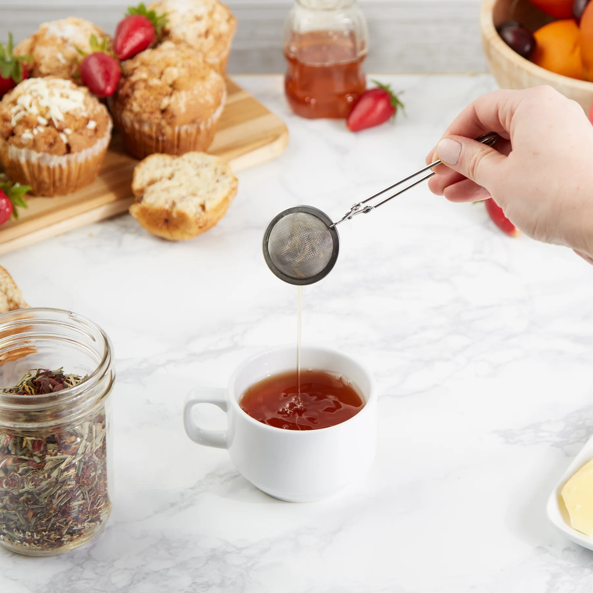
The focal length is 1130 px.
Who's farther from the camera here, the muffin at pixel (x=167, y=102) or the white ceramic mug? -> The muffin.
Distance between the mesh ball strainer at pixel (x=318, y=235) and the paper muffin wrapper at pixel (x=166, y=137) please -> 22.3 centimeters.
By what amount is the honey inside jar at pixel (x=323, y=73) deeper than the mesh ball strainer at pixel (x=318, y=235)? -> 24.9 centimeters.
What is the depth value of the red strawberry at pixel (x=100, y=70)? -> 79.5 centimeters.
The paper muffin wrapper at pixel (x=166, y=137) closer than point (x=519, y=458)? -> No.
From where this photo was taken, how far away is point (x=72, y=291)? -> 73.5 centimeters.
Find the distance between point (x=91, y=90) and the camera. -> 80.5 centimeters.
